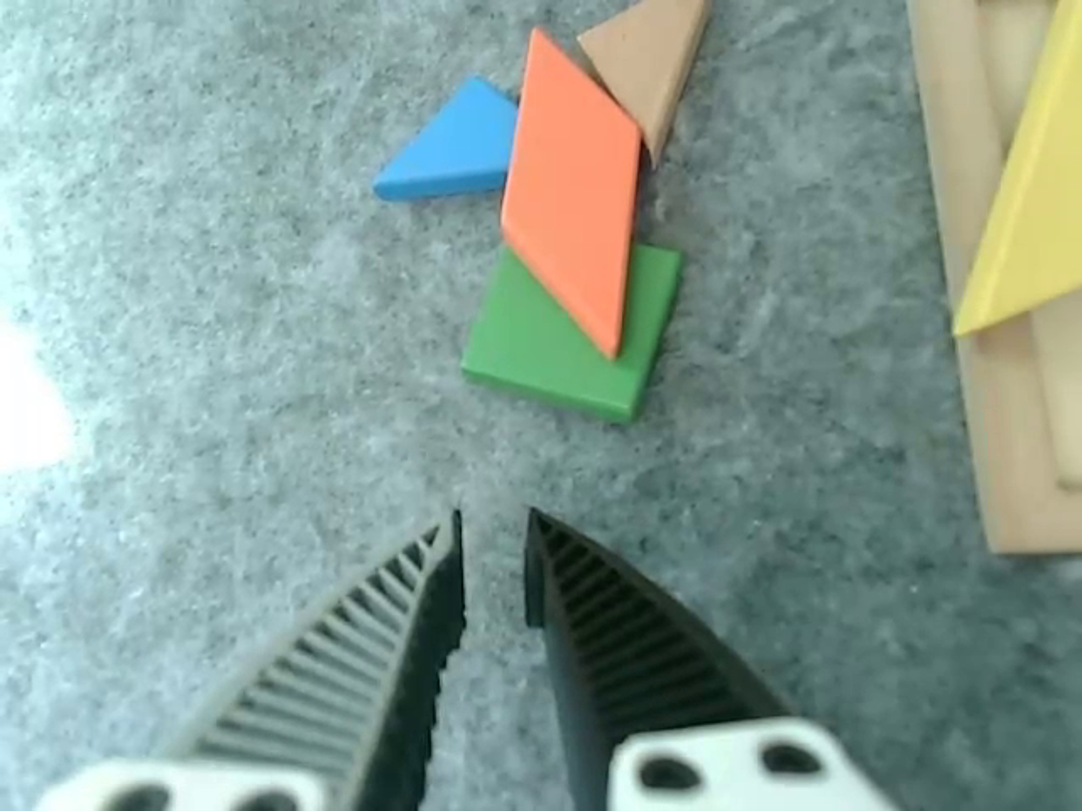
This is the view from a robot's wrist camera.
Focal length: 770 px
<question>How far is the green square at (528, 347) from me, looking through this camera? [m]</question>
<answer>~0.139 m.</answer>
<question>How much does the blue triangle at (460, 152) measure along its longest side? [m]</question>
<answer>~0.025 m.</answer>
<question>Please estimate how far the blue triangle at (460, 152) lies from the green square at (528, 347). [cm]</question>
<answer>~4.2 cm.</answer>
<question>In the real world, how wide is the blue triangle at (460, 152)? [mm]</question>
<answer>~18 mm.</answer>
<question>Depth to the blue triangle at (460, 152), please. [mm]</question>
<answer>~150 mm.</answer>
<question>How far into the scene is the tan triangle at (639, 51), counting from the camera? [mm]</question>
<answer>~150 mm.</answer>
